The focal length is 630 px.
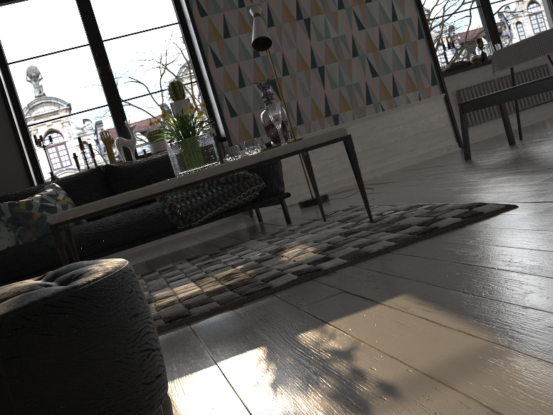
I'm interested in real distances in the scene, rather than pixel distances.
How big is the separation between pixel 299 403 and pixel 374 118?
5.29 metres

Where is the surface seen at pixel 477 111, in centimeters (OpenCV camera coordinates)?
(216, -104, 682)

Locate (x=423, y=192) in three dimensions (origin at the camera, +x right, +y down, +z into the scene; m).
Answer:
(0.90, -0.09, 3.86)

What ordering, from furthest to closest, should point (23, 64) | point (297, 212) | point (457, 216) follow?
point (23, 64), point (297, 212), point (457, 216)

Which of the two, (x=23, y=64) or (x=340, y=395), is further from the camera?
(x=23, y=64)

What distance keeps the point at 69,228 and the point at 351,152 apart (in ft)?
5.14

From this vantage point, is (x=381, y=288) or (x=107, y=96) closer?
(x=381, y=288)

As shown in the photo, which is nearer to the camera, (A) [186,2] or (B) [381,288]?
(B) [381,288]

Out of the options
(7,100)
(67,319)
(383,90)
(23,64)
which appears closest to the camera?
(67,319)

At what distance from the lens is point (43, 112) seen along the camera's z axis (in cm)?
3459

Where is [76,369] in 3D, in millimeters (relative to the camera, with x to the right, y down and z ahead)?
(-369, 298, 1162)

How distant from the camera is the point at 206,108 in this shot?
6.04 m

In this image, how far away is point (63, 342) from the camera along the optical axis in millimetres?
1155

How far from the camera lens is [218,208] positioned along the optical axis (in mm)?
4077

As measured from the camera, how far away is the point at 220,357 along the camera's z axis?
1.66m

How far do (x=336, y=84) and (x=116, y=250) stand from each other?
10.1 feet

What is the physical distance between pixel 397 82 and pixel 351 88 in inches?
19.8

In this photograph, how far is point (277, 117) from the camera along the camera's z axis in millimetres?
3286

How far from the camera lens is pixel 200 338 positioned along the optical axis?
1933mm

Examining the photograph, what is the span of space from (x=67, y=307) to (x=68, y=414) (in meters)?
0.19

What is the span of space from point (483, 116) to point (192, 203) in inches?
158

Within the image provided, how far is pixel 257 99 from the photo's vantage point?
235 inches

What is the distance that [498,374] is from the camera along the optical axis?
3.57 feet
